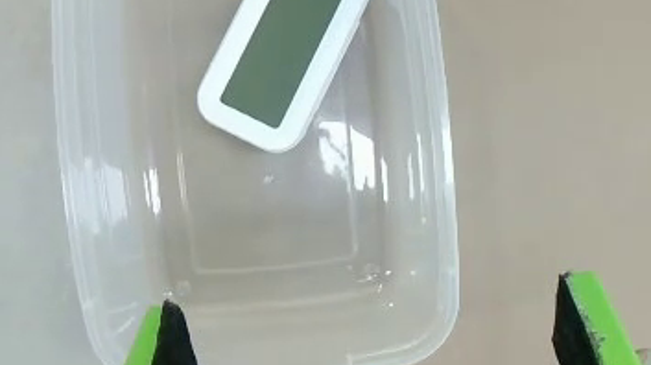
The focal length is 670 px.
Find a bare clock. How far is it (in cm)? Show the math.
Location: (286, 39)
Endpoints: (235, 15), (341, 68)
Size in pixels = sqrt((341 - 235)^2 + (68 - 15)^2) = 119 px
Actual size ≈ 7.5 cm
Distance = focal length * actual size / size in pixels = 670 * 7.5 / 119 = 42.2 cm
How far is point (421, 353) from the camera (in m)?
0.35
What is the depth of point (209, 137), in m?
0.46
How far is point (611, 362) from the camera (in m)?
0.11
